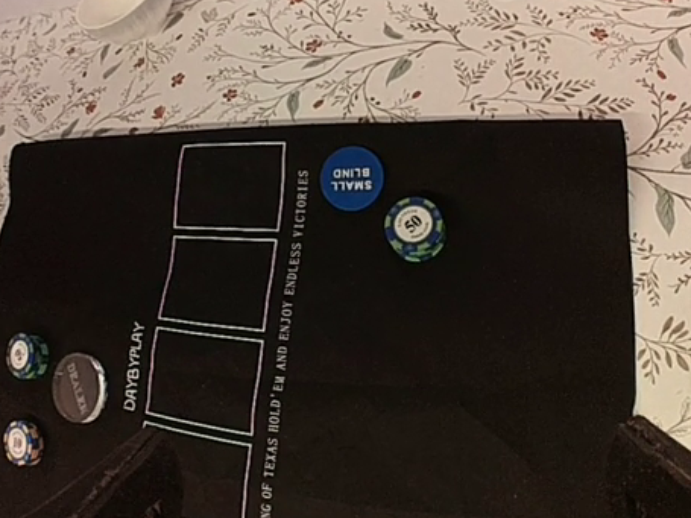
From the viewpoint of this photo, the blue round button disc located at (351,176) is 15.2 inches away.
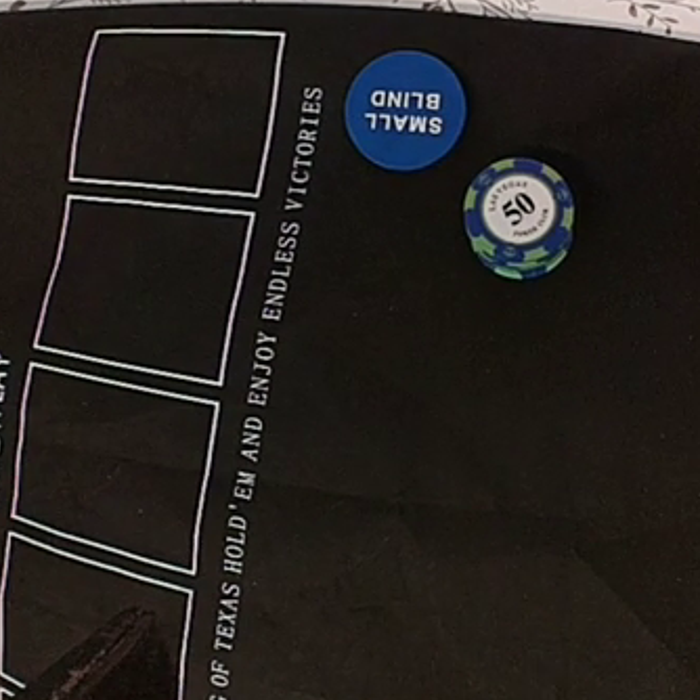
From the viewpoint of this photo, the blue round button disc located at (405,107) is 10.8 inches away.
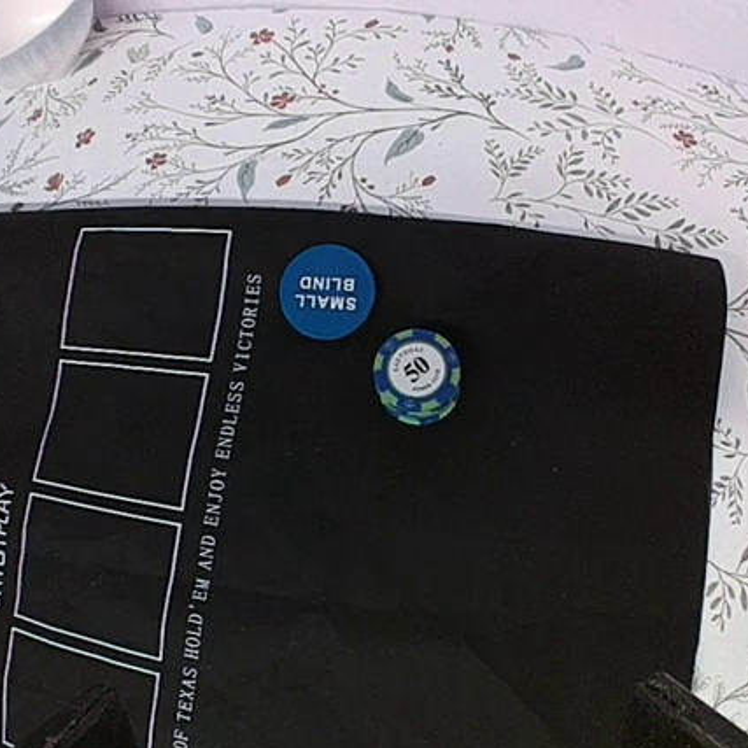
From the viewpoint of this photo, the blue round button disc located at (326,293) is 11.5 inches away.
